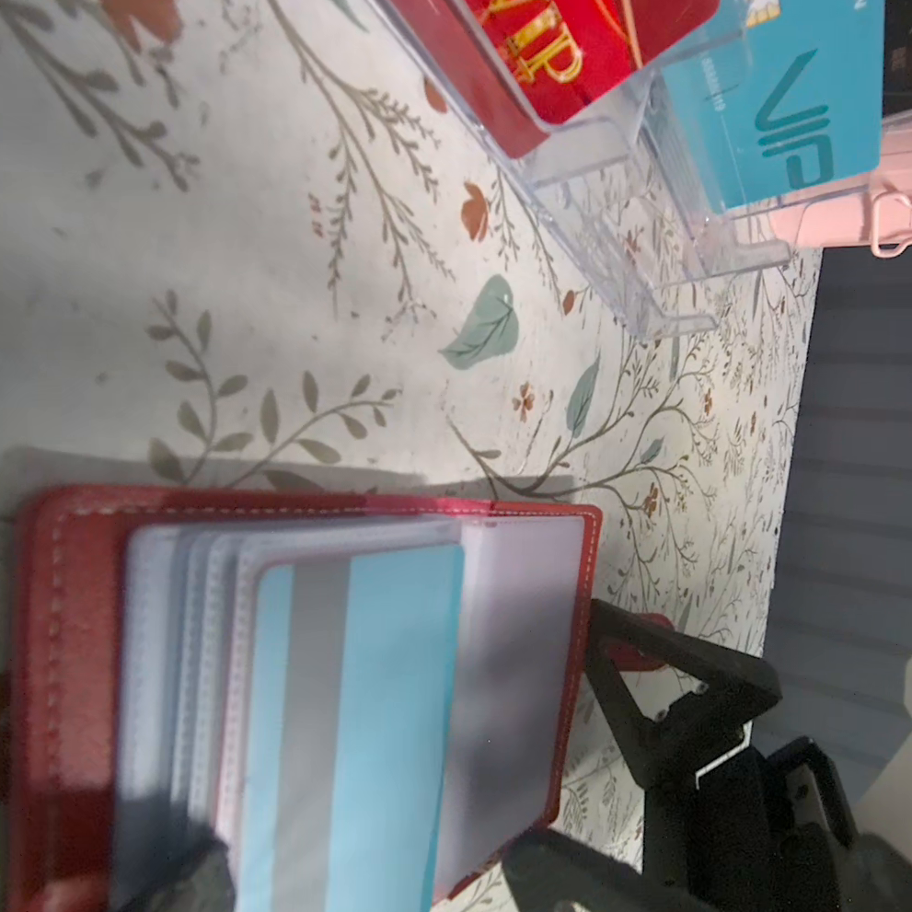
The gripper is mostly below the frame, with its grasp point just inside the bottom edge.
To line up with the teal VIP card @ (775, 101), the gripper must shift right.
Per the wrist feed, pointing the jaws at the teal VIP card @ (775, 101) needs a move up.
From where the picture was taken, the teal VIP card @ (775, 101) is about 180 millimeters away.
